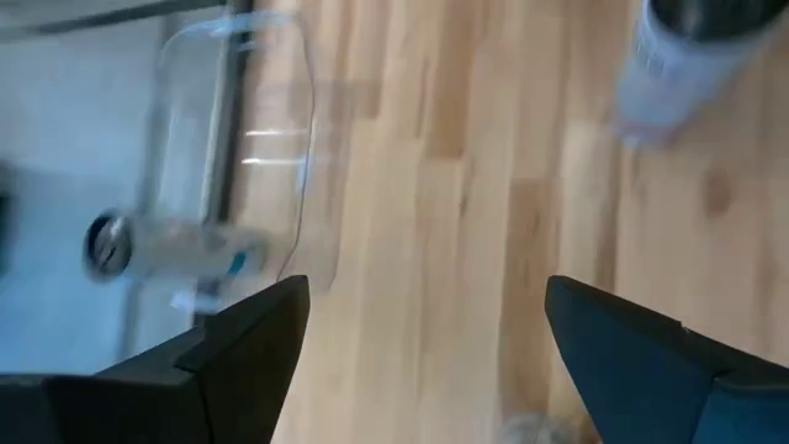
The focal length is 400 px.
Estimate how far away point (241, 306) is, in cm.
8.3
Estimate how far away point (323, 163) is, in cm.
43.0
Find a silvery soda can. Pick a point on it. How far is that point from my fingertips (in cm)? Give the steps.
Where the fingertips would meet: pixel (434, 295), depth ≈ 11.0 cm
Silvery soda can: pixel (143, 247), depth ≈ 29.6 cm
Forward = object depth - fingertip depth = 29.6 - 11.0 = 18.6 cm
Right of the fingertips ≈ -20.0 cm
Down from the fingertips ≈ -0.3 cm
Distance = √(forward² + right² + down²) = √(18.6² + (-20.0)² + (-0.3)²) = 27.3 cm
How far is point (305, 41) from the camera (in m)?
0.46
